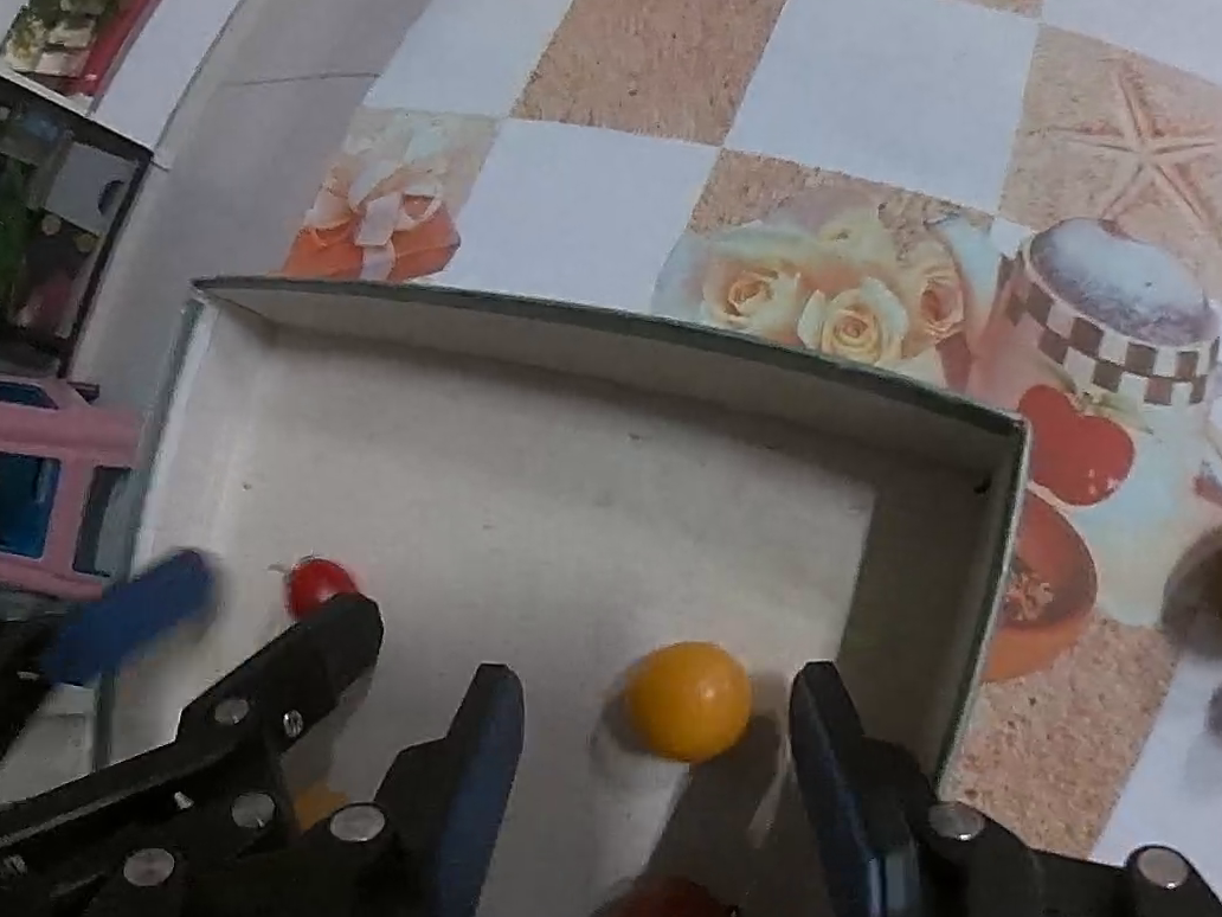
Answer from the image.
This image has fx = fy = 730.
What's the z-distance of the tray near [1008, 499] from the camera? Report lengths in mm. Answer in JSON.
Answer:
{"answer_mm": 100}
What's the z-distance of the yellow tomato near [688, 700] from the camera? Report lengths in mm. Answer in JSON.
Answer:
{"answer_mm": 129}
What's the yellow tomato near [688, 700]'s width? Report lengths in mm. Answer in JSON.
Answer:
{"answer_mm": 24}
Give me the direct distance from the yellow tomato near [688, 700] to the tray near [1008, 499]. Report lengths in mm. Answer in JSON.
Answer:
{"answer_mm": 66}
